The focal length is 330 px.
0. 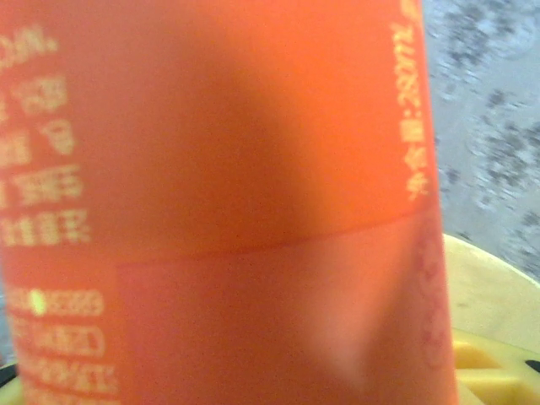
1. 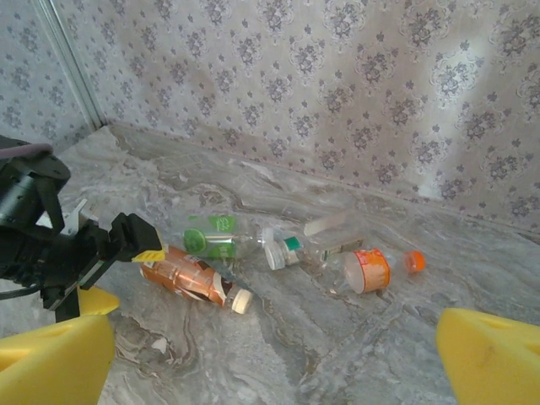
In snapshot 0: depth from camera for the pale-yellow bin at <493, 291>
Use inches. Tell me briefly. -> The pale-yellow bin at <493, 291> appears at a camera distance of 9 in.
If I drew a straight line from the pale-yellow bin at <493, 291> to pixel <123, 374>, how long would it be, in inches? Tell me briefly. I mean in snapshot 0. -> A string stretched from the pale-yellow bin at <493, 291> to pixel <123, 374> would measure 10 in.
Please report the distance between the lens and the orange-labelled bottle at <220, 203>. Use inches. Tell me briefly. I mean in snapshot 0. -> From the lens, the orange-labelled bottle at <220, 203> is about 2 in away.
